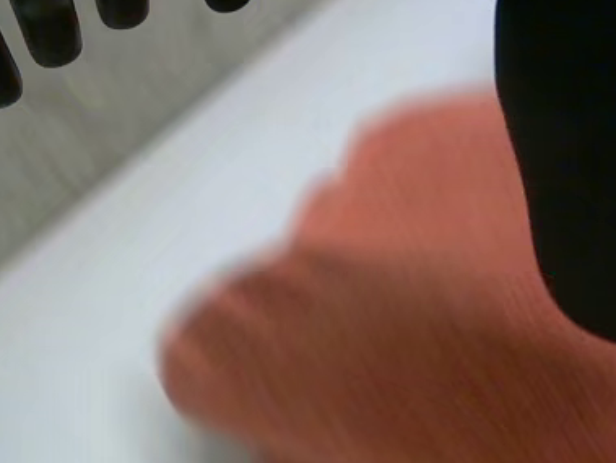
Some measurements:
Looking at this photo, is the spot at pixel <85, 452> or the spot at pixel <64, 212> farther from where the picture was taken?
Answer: The farther one is the spot at pixel <64, 212>.
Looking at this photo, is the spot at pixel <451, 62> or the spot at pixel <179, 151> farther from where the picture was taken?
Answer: The farther one is the spot at pixel <179, 151>.
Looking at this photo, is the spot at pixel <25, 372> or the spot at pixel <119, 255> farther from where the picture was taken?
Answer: The farther one is the spot at pixel <119, 255>.
